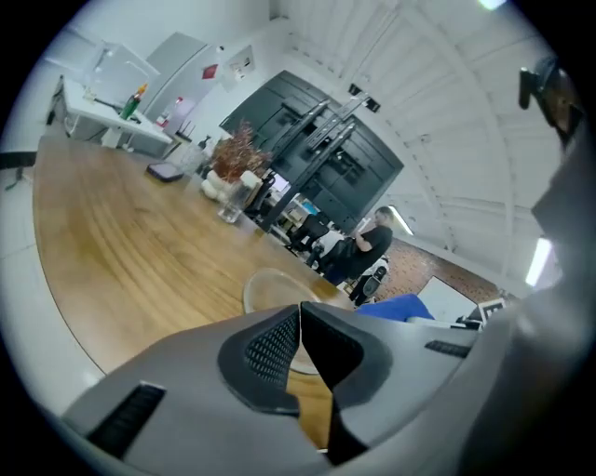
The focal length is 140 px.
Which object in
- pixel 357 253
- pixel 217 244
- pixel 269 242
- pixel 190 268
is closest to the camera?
pixel 190 268

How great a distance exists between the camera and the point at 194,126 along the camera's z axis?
1.330 m

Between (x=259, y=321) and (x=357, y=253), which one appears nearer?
(x=259, y=321)

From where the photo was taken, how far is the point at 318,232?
2.548 meters

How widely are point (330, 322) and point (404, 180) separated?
358.7cm

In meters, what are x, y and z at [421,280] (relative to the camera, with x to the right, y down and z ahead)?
(3.253, 1.161, 2.981)

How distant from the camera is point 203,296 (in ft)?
0.545

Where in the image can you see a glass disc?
[271,284]

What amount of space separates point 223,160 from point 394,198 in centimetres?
430.1

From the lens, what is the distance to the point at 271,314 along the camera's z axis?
87 mm

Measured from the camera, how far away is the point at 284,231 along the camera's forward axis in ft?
11.276

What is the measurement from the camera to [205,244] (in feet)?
0.835

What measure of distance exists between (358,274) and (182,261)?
1469mm

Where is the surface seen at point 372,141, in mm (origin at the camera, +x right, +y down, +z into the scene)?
(501, -655, 790)

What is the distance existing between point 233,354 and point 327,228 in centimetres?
255.0

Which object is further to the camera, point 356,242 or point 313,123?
point 356,242

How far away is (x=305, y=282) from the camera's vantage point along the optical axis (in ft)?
1.568

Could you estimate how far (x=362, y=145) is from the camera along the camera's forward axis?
78.7cm
